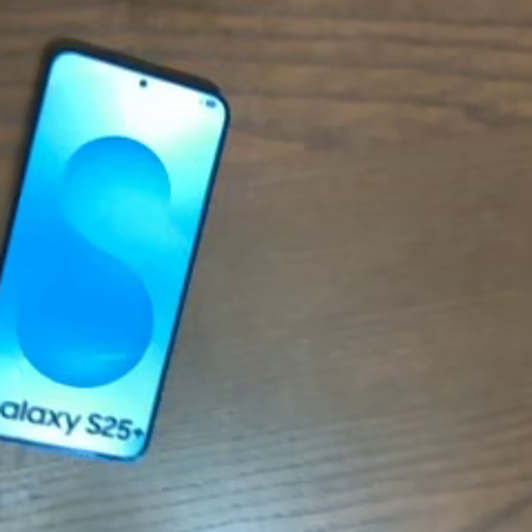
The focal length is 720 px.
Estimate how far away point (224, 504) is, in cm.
32.7
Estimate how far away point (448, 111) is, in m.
0.33
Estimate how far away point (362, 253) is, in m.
0.33
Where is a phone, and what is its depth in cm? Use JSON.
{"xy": [131, 116], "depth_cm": 28.8}
